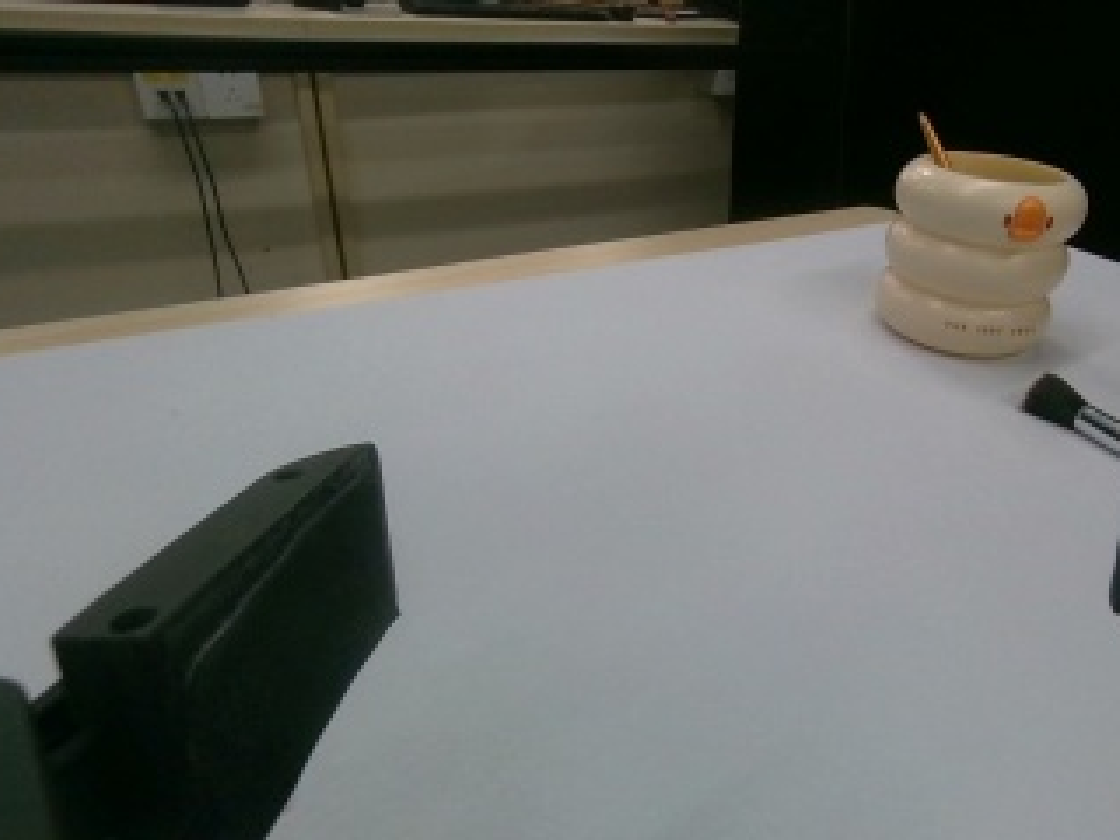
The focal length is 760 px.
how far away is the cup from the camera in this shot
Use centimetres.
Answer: 38.9 cm
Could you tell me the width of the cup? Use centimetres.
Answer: 9.8 cm
